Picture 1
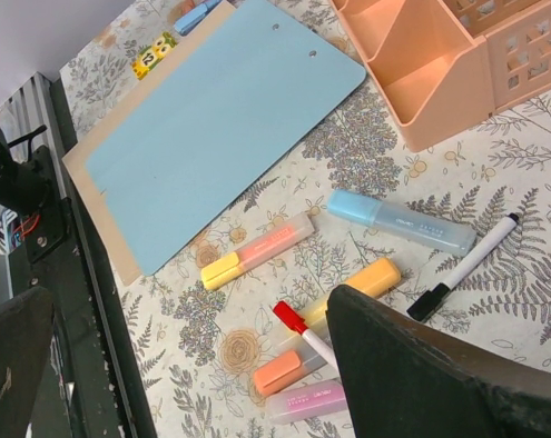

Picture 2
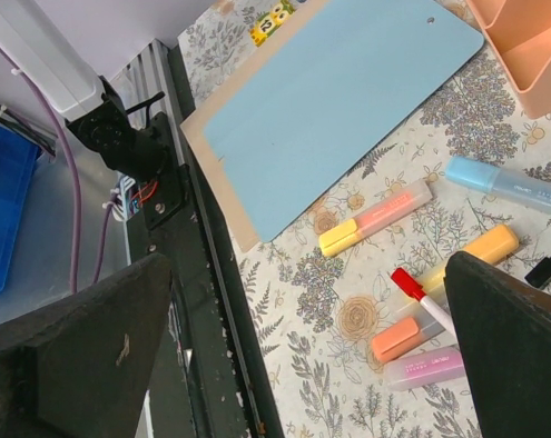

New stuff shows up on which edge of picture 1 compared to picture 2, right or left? right
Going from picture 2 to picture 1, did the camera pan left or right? right
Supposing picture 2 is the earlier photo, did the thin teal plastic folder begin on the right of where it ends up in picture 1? yes
